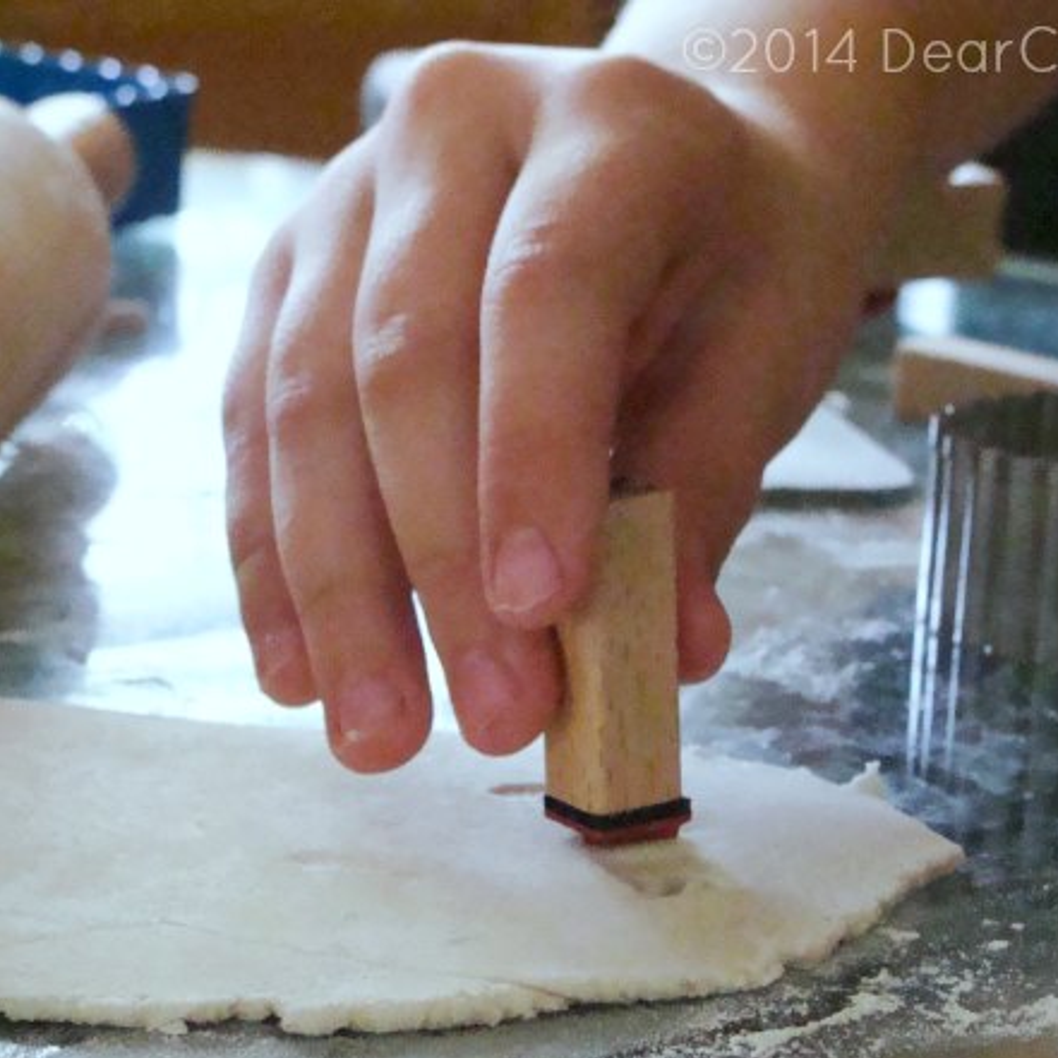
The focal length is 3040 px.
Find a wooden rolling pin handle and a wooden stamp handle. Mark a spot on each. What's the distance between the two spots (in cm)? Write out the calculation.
Wooden rolling pin handle: at (89, 140), depth ≈ 57.9 cm
Wooden stamp handle: at (622, 687), depth ≈ 35.9 cm
Difference across the image ≈ 14.2 cm
Depth difference = 57.9 − 35.9 = 22.0 cm
Straight-line distance = √(difference across the image² + depth difference²) = √(14.2² + 22.0²) = 26.2 cm
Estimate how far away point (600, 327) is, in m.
0.366
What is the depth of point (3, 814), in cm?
37.4
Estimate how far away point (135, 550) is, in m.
0.479
